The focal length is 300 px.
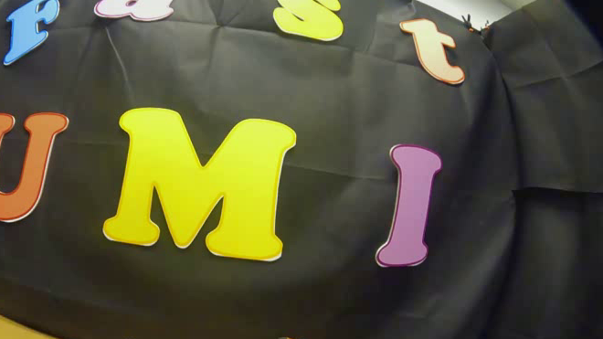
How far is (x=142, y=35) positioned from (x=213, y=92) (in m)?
0.27

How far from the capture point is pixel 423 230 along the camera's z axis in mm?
626

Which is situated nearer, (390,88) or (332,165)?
(332,165)

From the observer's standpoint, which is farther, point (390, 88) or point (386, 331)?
point (390, 88)

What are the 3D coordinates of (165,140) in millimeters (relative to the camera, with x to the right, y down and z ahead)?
(-258, -71, 523)

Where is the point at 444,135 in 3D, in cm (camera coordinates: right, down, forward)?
(39.3, -11.4, 72.1)

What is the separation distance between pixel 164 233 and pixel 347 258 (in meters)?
0.37

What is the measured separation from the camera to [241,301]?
1.662 ft

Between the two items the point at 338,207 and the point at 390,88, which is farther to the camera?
the point at 390,88

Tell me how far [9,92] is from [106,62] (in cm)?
28.2

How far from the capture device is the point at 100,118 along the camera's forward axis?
1.641 feet

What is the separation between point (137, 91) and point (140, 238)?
13.97 inches

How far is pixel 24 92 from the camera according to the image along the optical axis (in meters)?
0.45

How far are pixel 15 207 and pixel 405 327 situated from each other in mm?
979

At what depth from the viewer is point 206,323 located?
0.49m

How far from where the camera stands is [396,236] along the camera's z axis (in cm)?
60.3

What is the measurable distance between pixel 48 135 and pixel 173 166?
12.16 inches

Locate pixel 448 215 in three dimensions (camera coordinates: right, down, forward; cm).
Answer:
(37.9, 10.8, 66.8)

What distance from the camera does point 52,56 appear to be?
48.4 cm

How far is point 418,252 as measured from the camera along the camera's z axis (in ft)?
2.02

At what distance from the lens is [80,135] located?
0.48 metres
